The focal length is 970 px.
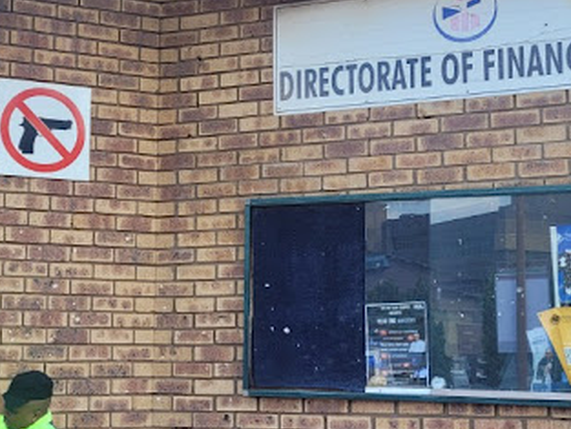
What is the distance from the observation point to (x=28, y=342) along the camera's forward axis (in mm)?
4996

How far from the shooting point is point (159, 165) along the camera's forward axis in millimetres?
5414

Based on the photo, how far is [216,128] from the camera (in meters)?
5.35

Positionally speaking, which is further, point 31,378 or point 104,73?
point 104,73

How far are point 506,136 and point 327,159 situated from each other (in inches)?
35.8

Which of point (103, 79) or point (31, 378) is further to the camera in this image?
point (103, 79)

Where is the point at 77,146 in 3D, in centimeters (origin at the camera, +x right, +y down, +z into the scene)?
(-114, -37, 522)

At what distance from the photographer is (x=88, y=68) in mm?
5301

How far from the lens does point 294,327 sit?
5.09m

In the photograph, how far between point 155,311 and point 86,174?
0.85m

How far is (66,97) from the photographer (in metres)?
5.23

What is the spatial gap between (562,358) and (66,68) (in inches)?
117

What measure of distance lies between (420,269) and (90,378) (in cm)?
183

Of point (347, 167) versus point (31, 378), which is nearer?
point (31, 378)

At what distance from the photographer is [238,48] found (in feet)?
17.6

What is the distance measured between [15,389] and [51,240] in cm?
106

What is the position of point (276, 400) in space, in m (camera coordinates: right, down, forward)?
(-0.05, 0.98, 5.07)

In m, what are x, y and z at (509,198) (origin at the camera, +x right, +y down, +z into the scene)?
(1.09, -0.08, 4.85)

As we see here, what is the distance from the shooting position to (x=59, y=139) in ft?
17.0

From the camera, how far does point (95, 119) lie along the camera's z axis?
5276 millimetres

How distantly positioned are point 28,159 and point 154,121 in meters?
0.76
